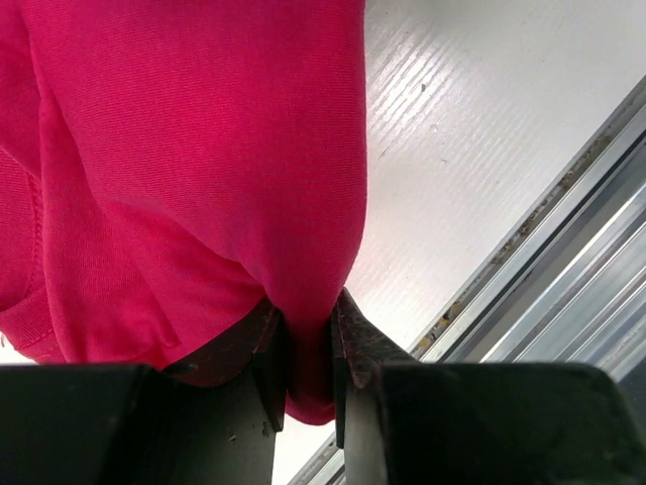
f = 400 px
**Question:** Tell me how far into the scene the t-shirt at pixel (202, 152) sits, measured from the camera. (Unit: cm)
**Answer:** The camera is 11 cm from the t-shirt at pixel (202, 152).

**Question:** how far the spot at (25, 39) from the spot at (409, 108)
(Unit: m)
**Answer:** Best guess: 0.13 m.

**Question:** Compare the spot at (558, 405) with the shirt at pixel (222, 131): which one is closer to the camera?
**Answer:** Going with the spot at (558, 405).

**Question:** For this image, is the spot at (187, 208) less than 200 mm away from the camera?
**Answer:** yes

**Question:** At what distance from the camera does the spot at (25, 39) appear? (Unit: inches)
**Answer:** Close to 5 in.

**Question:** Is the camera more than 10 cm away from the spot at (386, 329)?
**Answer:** yes

